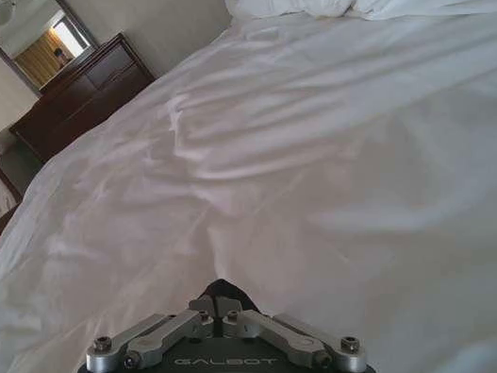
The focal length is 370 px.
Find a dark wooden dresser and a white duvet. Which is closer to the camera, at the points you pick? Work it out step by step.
Dark wooden dresser: at (111, 76), depth ≈ 283.0 cm
White duvet: at (313, 163), depth ≈ 35.0 cm
Depths: 35.0 < 283.0
Answer: white duvet
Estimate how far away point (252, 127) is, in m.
0.497
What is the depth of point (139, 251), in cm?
46.8
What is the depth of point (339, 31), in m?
0.547
